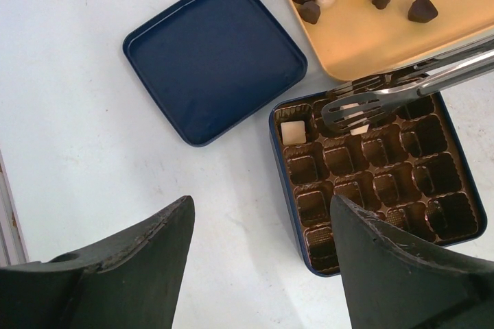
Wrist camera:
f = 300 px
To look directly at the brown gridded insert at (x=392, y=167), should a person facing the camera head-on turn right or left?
Left.
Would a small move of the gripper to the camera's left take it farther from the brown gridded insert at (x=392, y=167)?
Yes.
